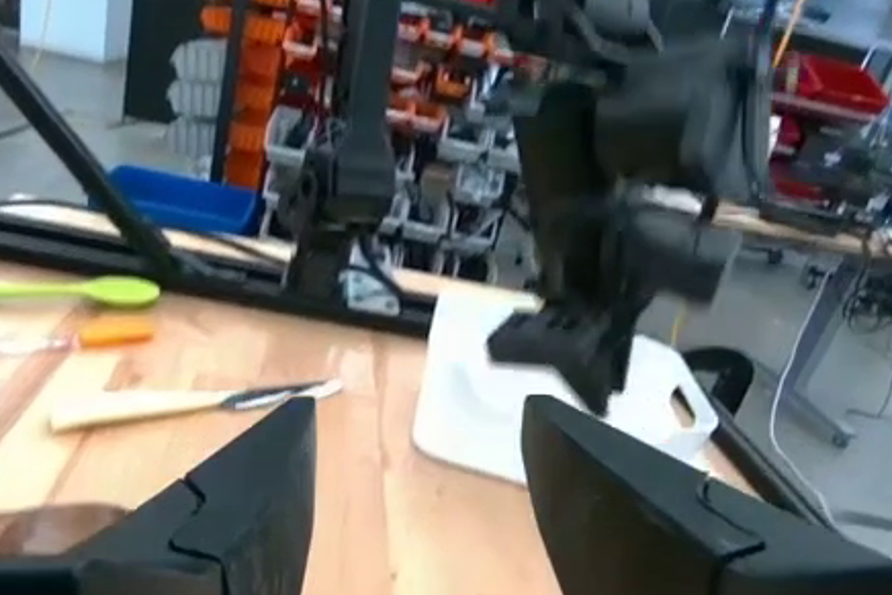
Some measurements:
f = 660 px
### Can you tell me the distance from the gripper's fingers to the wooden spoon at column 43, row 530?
About 27.9 cm from the wooden spoon at column 43, row 530.

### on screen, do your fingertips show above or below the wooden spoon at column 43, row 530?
The fingertips appear above the wooden spoon at column 43, row 530 in the image.

